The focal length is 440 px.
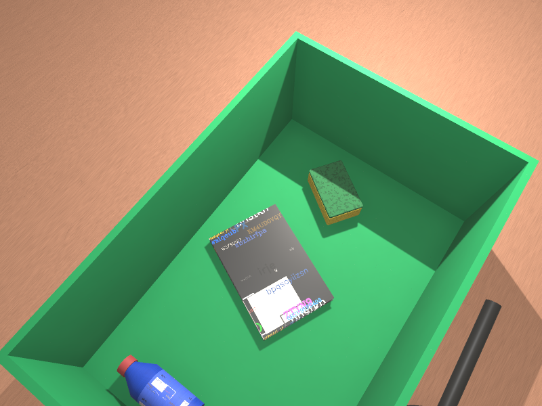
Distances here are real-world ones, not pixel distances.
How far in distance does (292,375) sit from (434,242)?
1.105ft

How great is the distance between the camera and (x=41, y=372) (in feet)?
1.72

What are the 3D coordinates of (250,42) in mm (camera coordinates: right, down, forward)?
(-46, -354, 967)

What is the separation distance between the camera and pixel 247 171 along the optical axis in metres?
0.83

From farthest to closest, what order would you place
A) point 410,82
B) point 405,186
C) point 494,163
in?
1. point 410,82
2. point 405,186
3. point 494,163

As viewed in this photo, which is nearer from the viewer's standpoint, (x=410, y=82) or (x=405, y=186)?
(x=405, y=186)

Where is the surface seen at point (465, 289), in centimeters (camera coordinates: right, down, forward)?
(23.2, 10.4, 52.3)

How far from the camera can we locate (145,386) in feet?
2.06

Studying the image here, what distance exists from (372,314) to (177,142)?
0.48 meters

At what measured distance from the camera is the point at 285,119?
33.49 inches

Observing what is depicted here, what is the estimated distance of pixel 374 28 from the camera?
0.98 m

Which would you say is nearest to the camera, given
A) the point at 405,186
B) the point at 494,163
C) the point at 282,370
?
the point at 494,163

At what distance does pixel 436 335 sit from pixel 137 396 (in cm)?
42.3

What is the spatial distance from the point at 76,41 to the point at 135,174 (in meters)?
0.37

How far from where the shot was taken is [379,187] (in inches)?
32.28

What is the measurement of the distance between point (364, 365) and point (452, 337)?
15.3 centimetres

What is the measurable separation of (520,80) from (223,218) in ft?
2.25

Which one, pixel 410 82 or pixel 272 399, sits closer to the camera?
pixel 272 399

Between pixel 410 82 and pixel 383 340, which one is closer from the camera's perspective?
pixel 383 340

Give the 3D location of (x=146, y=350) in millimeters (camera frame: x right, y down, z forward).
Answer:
(-199, 237, 702)

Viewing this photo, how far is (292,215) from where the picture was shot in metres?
0.80

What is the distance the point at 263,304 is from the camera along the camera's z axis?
71.5 centimetres

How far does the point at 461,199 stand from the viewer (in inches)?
29.42
